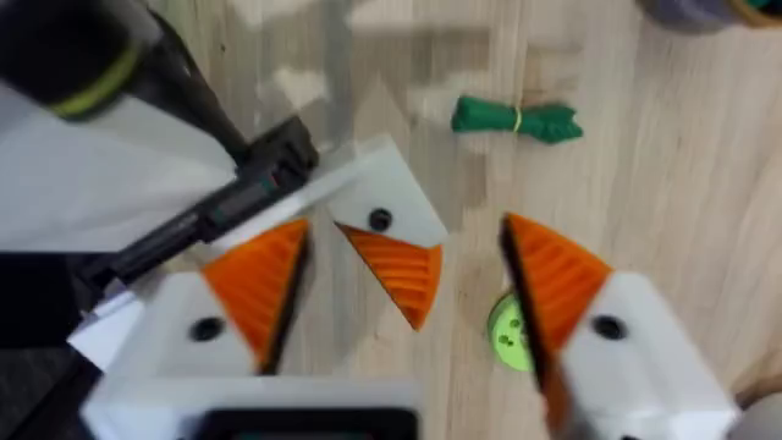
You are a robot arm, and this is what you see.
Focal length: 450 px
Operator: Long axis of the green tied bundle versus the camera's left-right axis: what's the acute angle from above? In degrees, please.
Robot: approx. 5 degrees
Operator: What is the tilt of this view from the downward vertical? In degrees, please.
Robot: approx. 21 degrees
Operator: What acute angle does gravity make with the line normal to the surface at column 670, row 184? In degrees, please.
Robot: approx. 0 degrees
